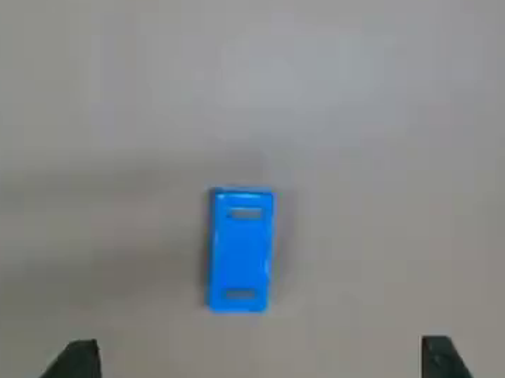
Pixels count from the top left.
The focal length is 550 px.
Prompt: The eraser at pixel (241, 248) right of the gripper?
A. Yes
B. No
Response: B.

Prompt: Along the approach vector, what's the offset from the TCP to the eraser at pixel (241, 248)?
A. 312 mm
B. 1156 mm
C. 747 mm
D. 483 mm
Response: A.

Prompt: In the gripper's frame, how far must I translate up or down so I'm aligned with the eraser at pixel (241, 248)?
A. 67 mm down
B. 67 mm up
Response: A.

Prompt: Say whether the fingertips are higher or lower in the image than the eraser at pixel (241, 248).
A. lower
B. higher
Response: A.

